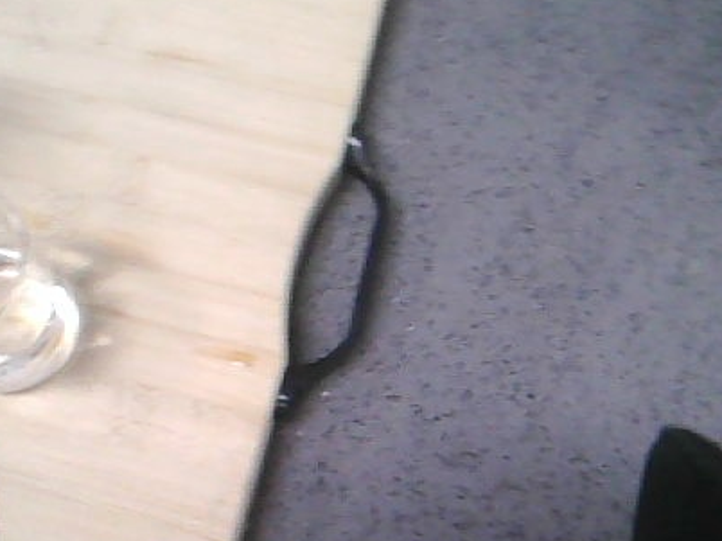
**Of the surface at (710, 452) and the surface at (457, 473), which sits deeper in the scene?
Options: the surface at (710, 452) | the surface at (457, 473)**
the surface at (457, 473)

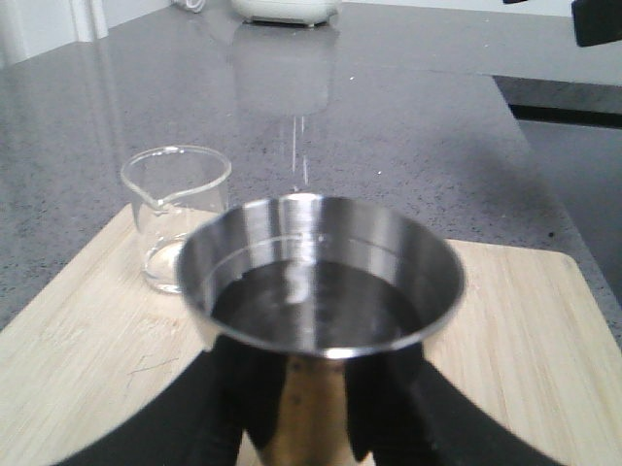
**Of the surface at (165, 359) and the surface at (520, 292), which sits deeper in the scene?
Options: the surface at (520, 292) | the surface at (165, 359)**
the surface at (520, 292)

